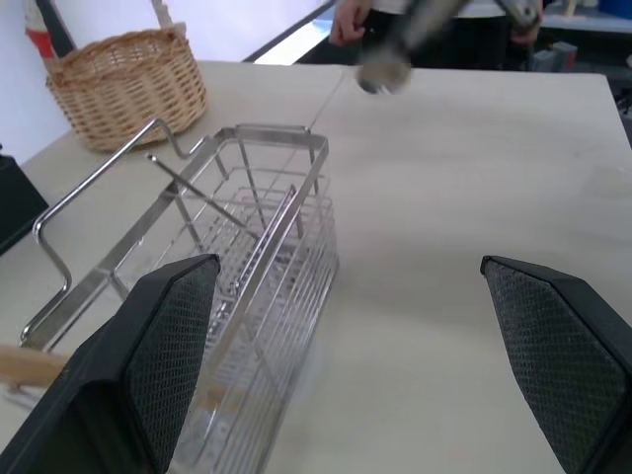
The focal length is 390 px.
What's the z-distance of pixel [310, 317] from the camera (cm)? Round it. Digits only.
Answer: 30
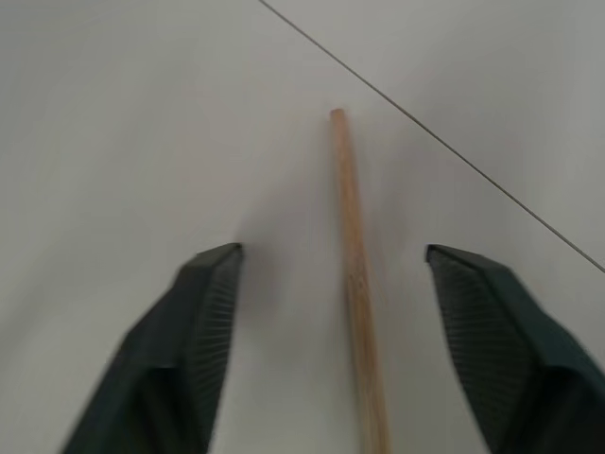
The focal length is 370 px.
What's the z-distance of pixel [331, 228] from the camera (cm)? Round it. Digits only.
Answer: 11
